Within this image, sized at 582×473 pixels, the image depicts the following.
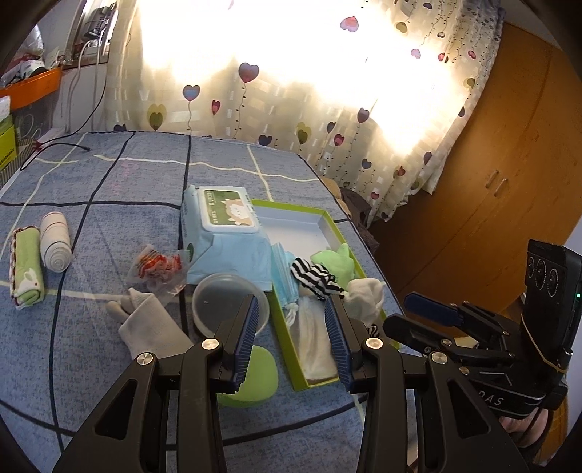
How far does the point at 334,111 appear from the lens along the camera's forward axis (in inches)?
24.69

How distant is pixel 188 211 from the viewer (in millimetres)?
267

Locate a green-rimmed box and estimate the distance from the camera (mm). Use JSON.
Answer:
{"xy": [337, 233], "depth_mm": 389}

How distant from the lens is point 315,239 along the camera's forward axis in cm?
39.7

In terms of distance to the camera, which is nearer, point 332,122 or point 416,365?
point 416,365

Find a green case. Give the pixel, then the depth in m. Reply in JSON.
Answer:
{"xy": [255, 378], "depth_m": 0.148}

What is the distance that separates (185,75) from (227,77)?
0.135 metres

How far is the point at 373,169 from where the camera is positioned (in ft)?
2.996

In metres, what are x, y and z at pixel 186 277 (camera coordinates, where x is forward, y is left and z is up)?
(0.230, 0.116, -0.037)

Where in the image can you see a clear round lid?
(226,304)

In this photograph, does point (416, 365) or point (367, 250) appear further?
point (367, 250)

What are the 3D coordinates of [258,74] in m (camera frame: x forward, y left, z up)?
(0.508, 0.089, 0.495)

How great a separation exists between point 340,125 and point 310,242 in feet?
1.852

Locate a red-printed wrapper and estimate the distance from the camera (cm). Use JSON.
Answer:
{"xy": [158, 266], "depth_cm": 21.0}

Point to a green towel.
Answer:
(27, 269)

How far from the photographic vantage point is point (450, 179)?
0.797 metres

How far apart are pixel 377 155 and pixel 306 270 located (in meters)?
0.809

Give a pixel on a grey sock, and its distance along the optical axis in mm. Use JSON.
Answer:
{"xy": [151, 328], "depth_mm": 149}

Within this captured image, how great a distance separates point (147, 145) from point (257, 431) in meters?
0.561

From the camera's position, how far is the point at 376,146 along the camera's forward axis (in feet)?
2.757

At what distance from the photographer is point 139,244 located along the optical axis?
0.247 m

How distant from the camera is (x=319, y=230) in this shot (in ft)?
1.387

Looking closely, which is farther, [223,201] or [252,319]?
[223,201]
